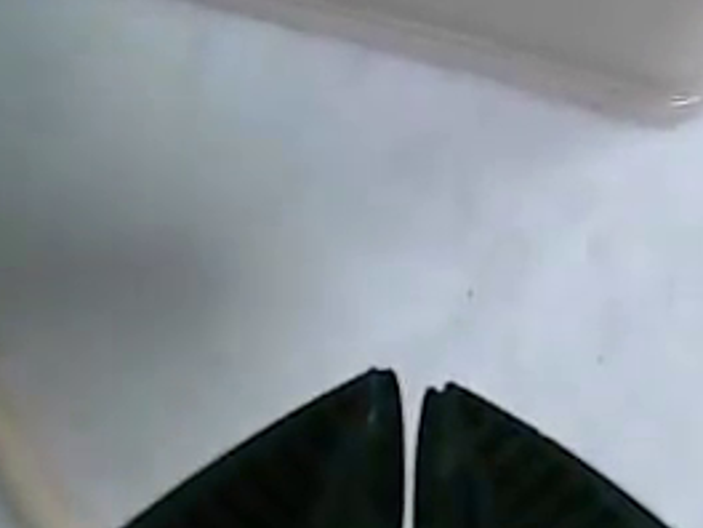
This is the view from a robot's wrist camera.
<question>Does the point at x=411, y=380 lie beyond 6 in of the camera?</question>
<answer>Yes.</answer>
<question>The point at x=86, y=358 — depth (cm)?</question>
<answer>Around 21.2 cm.</answer>
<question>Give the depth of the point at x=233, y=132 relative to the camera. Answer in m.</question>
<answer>Around 0.221 m.</answer>
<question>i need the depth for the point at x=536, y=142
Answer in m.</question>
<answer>Around 0.216 m.</answer>
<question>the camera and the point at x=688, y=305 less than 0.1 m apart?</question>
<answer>No.</answer>
